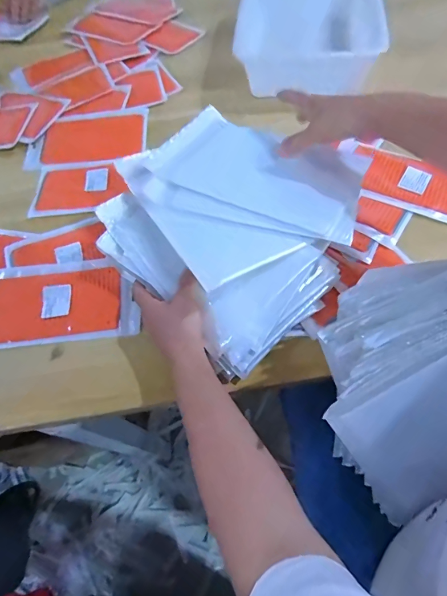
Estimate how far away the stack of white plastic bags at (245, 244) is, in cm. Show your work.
Edge pixels: (122, 158), (288, 332)
Physical size ≈ 31.9 cm
Size in the image = √((288 - 122)² + (332 - 158)²) = 240 px
Focal length ≈ 350 px
Depth = focal length · physical size / size in the image = 350 · 31.9 / 240 = 46.5 cm
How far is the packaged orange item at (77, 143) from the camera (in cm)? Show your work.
Edge pixels: (28, 146), (147, 132)
Physical size ≈ 23.2 cm
Size in the image = √((147 - 28)² + (146 - 132)²) = 120 px
Depth = focal length · physical size / size in the image = 350 · 23.2 / 120 = 67.7 cm
